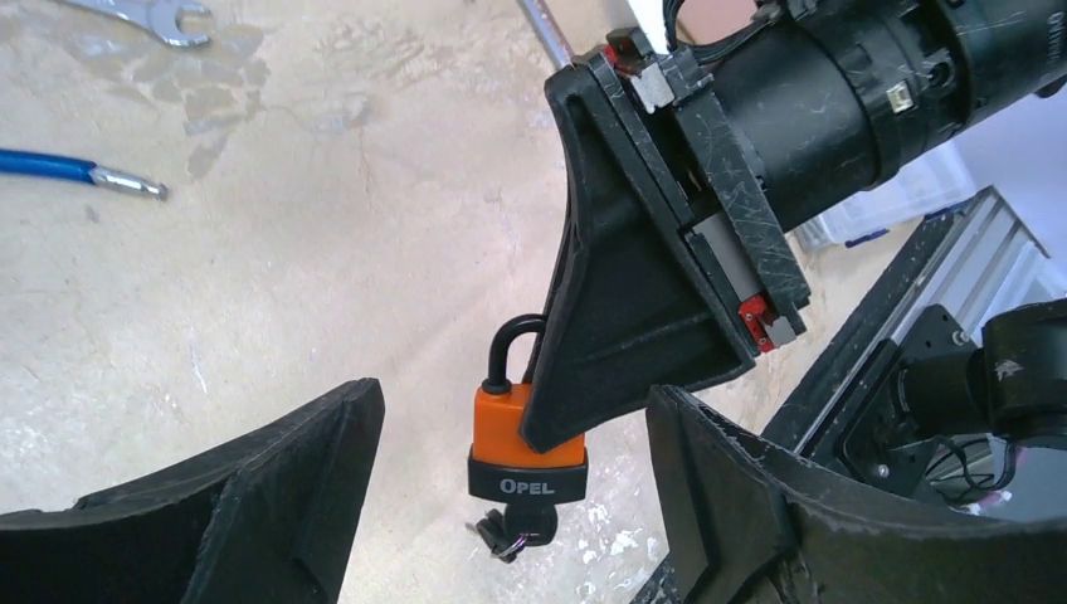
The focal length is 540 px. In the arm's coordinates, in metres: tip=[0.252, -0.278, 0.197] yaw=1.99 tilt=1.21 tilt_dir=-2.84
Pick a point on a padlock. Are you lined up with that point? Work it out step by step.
Padlock: at (498, 420)
Spot straight below the gripper: (471, 421)
Offset right in the picture ≈ 0.009 m
Offset up in the picture ≈ 0.000 m
Picture right, in the arm's axes = (cos(yaw), sin(yaw)) = (cos(1.99), sin(1.99)) = (-0.407, 0.913)
Picture up, in the arm's axes = (-sin(yaw), cos(yaw)) = (-0.913, -0.407)
Move = offset right × picture right + offset up × picture up = 0.009 × (-0.407, 0.913) + 0.000 × (-0.913, -0.407) = (-0.004, 0.008) m
Target = tip + move = (0.252, -0.278) + (-0.004, 0.008) = (0.248, -0.270) m
Distance to move = √((-0.004)² + 0.008²) = 0.009 m
Lined up (within 0.02 m)? 0.009 < 0.02, so yes
